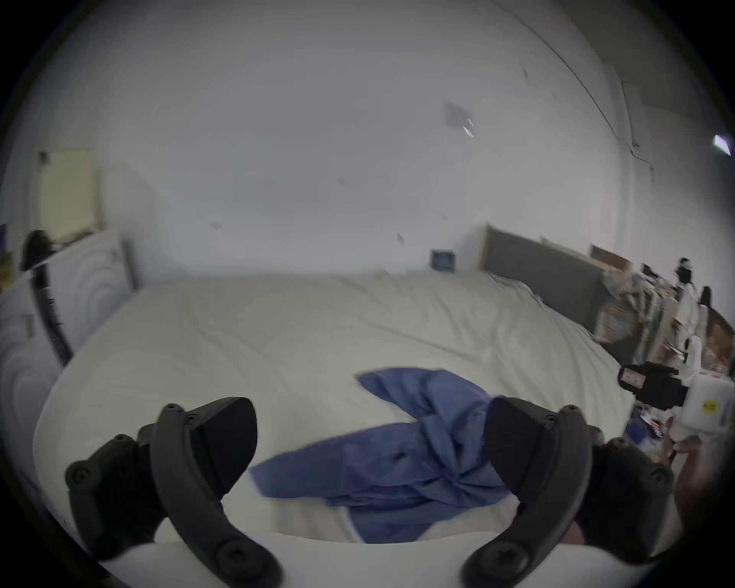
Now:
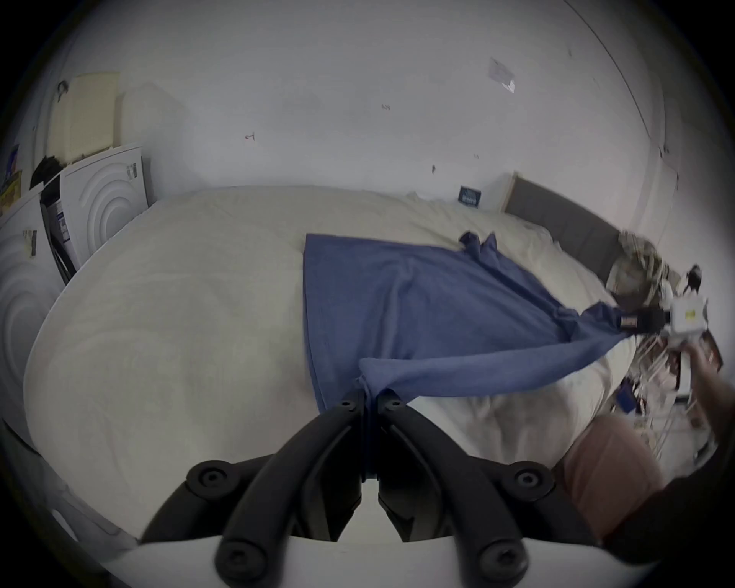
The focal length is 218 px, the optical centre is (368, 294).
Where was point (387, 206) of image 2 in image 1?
[347, 298]
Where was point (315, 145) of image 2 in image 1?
[278, 231]
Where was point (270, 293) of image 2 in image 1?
hidden
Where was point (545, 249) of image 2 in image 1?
[523, 310]
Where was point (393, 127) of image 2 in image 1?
[354, 203]
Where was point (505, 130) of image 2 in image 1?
[472, 182]
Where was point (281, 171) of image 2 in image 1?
[249, 259]
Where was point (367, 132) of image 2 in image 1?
[328, 212]
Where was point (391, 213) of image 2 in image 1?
[348, 309]
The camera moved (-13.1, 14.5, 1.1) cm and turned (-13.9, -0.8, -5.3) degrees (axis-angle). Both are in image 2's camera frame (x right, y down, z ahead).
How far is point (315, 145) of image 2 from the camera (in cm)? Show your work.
In image 1: (278, 231)
Lens distortion: too large to triangulate
Depth ≈ 88.7 cm
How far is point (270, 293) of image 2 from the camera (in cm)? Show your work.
In image 1: hidden, so can't triangulate
Depth ≈ 32.0 cm
